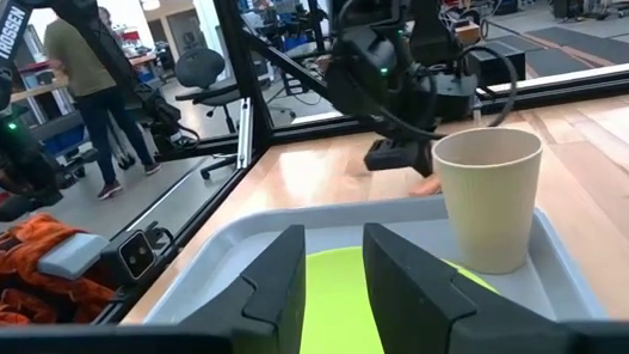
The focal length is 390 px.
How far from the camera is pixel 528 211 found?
301 mm

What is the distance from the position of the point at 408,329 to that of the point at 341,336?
0.239 metres

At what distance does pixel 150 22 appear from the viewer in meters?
4.689

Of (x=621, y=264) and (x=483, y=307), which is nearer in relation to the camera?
(x=483, y=307)

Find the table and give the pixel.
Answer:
[269,193]

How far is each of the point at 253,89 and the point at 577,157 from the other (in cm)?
55.4

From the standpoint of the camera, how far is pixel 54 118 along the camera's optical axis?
3.487 metres

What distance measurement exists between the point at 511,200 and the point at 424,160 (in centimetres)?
14.7

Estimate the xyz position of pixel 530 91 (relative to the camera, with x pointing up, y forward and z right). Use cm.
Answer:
(15.7, 72.0, 39.7)

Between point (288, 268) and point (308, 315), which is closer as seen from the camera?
point (288, 268)

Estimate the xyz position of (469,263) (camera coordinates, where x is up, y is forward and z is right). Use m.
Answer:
(-0.073, 0.332, 0.132)

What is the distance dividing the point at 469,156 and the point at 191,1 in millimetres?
5309

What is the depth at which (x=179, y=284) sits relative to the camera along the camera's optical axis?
381 mm

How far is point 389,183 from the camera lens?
1.769 ft

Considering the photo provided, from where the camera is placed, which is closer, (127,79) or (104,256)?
(104,256)

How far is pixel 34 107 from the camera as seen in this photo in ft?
11.260

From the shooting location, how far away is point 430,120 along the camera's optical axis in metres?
0.450

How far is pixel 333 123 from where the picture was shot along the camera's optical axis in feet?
2.639
